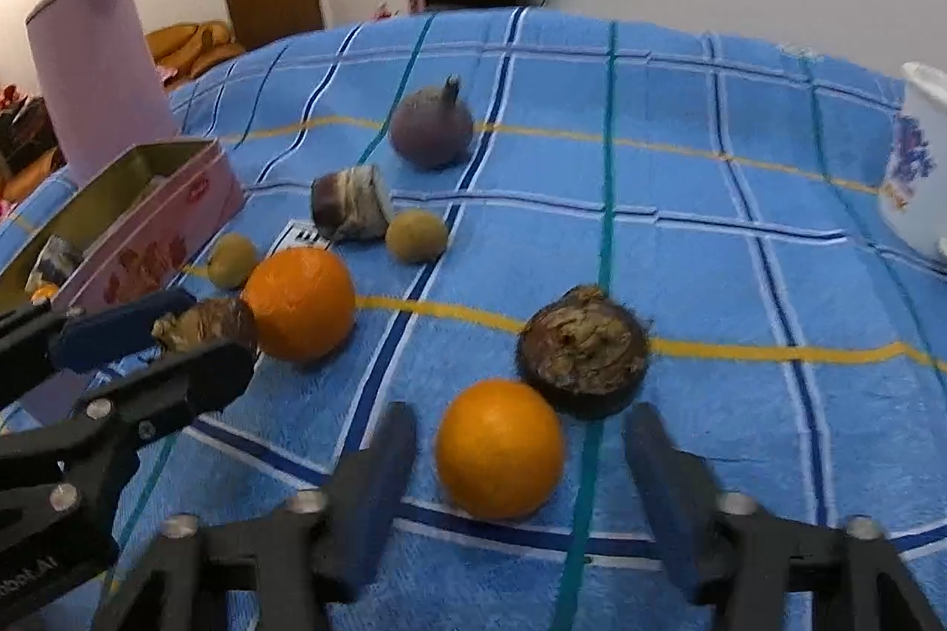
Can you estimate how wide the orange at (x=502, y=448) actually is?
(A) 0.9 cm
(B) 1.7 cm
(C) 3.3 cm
(C)
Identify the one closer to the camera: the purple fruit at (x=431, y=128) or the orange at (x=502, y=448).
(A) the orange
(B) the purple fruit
(A)
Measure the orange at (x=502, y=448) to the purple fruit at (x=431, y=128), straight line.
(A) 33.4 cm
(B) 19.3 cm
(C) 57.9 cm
(B)
